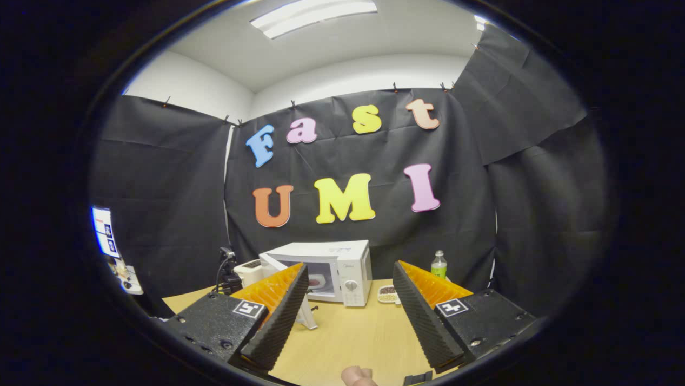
The z-distance from the camera to the point at (359, 106) is 104.9 cm.
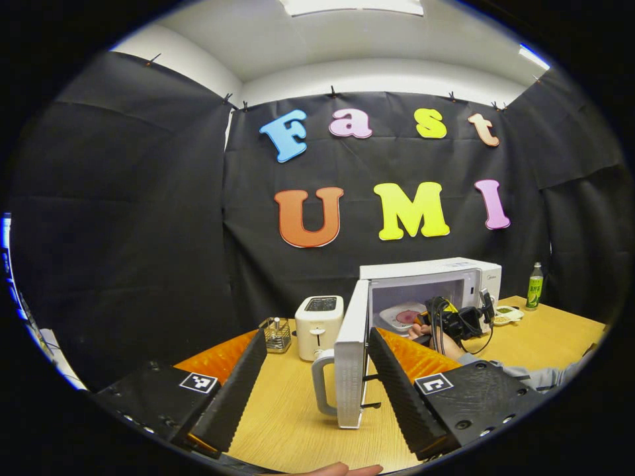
The z-distance from the camera to the point at (266, 199) is 92.9 cm.
